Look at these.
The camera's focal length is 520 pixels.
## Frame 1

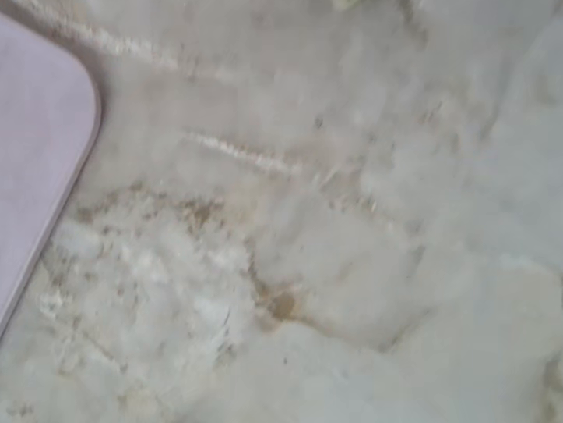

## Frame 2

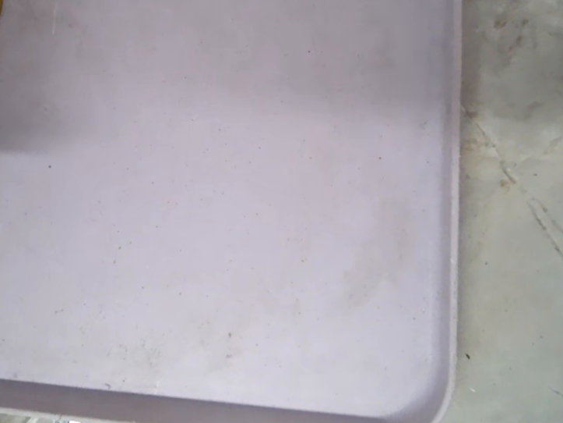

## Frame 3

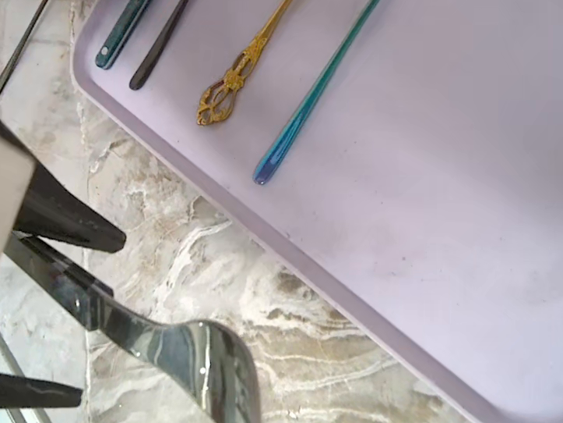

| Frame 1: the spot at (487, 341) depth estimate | 25 centimeters |
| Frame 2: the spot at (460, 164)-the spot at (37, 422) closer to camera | the spot at (460, 164) |
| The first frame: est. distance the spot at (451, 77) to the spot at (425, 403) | 14 centimeters |
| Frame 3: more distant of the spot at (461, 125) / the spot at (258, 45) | the spot at (258, 45) |
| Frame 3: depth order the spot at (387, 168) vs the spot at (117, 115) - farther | the spot at (117, 115) |
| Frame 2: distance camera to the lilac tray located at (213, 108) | 23 centimeters |
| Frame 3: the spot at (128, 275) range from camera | 35 centimeters |
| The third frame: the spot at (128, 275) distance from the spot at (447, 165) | 21 centimeters |
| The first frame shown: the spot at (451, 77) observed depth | 25 centimeters |
